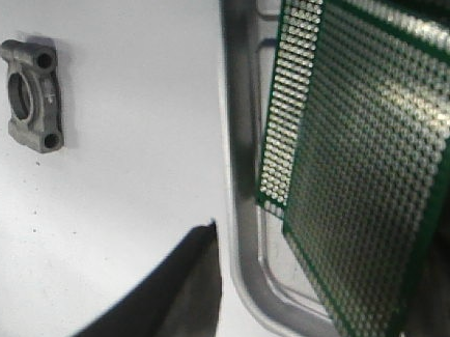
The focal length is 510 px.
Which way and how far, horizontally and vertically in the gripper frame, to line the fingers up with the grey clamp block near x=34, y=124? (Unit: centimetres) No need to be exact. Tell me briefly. Go 13 centimetres to the left and 2 centimetres down.
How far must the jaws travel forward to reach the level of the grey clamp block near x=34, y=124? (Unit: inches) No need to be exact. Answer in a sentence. For the fingertips to be even with the grey clamp block near x=34, y=124, the arm must advance 6 inches.
